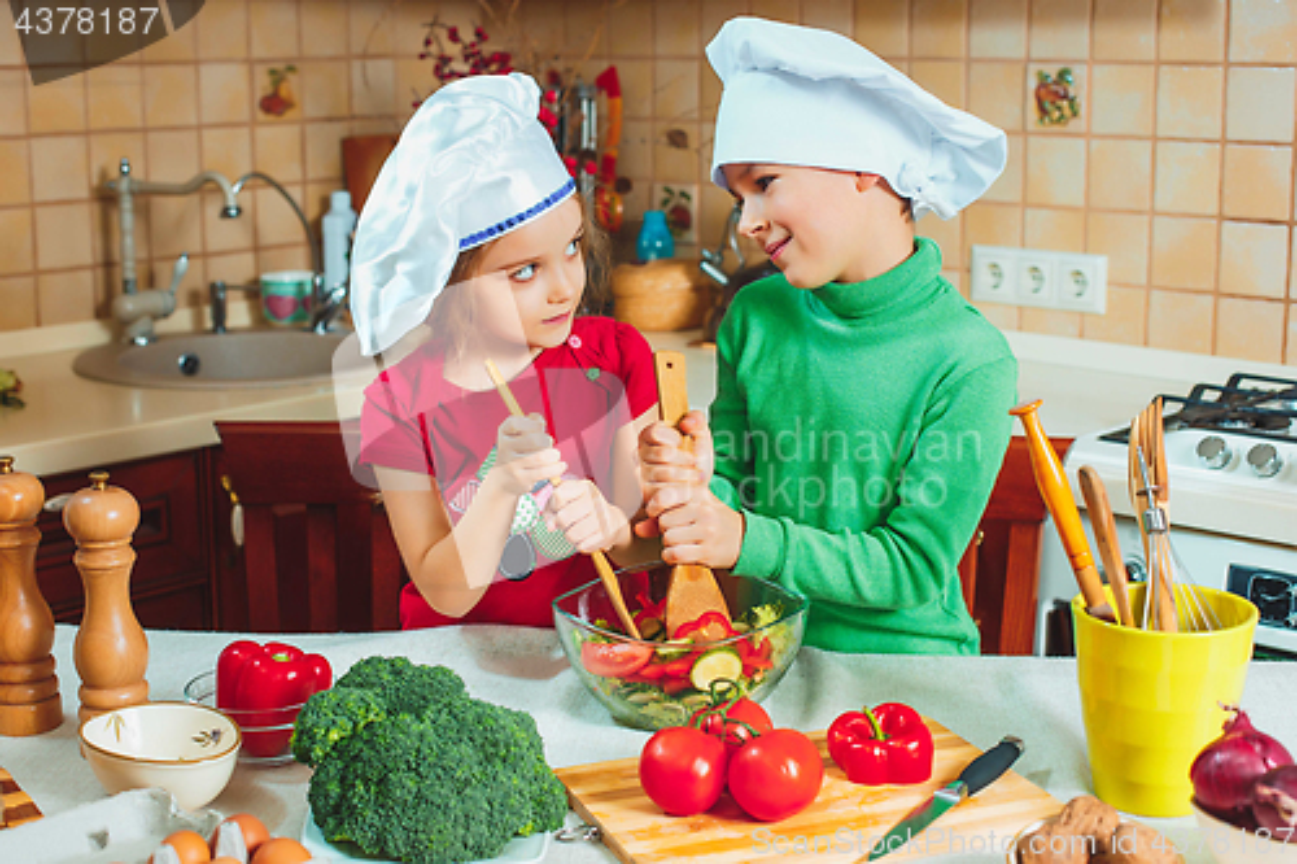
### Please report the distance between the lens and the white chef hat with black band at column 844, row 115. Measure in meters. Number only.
1.88

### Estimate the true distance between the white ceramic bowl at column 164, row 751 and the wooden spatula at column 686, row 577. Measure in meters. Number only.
0.49

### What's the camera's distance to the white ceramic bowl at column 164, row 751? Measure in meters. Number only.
1.65

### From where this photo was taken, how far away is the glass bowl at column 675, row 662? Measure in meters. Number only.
1.72

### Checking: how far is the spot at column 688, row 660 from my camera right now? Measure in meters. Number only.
1.72

